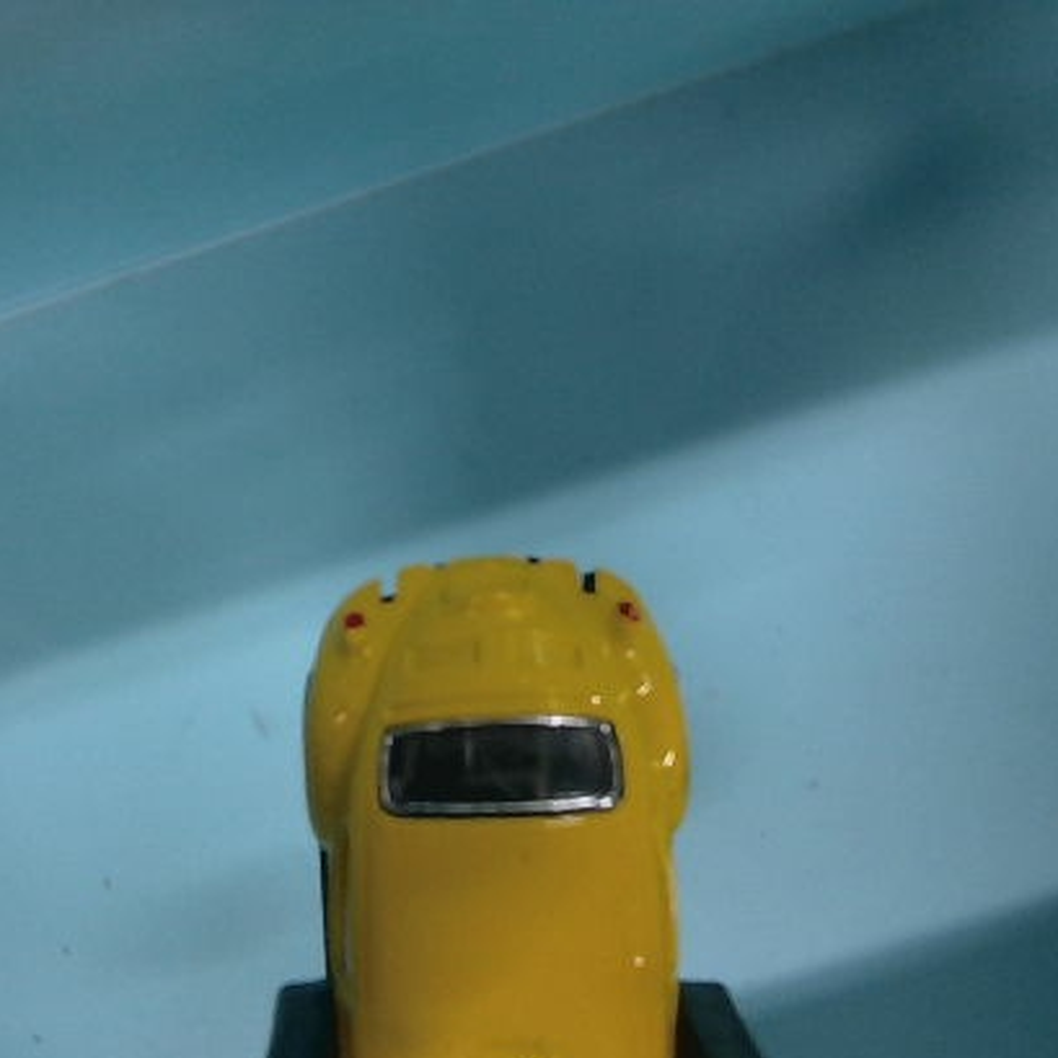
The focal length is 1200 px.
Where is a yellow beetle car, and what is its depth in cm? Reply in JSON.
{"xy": [497, 761], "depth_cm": 13.4}
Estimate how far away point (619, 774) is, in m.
0.14
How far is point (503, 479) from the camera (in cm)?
21.3
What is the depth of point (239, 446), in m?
0.21
